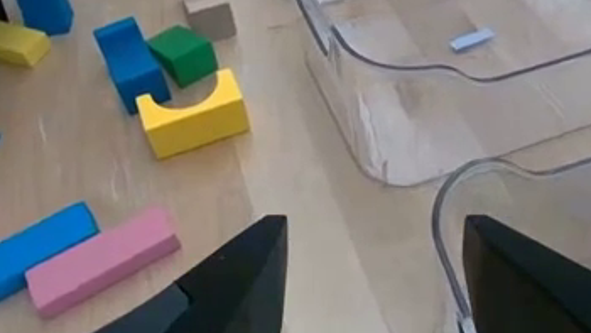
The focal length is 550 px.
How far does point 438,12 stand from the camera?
39.6 cm

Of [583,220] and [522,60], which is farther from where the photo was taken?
[522,60]

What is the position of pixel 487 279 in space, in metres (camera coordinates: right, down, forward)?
(0.033, 0.019, 0.093)

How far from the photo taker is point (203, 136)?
338 millimetres

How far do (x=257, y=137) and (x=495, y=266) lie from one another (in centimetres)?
26.5

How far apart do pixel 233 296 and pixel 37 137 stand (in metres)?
0.33

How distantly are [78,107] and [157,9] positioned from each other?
10.6 centimetres

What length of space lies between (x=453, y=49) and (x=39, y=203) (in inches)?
11.08

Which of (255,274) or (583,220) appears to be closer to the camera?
(255,274)

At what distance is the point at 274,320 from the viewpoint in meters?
0.09

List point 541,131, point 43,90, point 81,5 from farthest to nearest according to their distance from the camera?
point 81,5 → point 43,90 → point 541,131

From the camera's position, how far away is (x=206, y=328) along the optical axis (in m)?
0.07

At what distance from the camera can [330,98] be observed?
1.172 ft

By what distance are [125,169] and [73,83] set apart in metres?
0.09

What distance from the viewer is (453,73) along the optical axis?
1.157 ft

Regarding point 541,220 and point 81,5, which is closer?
point 541,220

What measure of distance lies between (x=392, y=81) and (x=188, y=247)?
6.61 inches

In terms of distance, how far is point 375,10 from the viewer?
0.40 m

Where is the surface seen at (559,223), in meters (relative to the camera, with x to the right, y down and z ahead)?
(0.142, 0.031, 0.289)

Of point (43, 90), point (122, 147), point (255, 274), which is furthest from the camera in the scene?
point (43, 90)

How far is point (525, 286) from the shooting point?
0.257 ft

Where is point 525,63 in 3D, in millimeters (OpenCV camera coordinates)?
(156, -69, 359)

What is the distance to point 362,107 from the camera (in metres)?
0.35
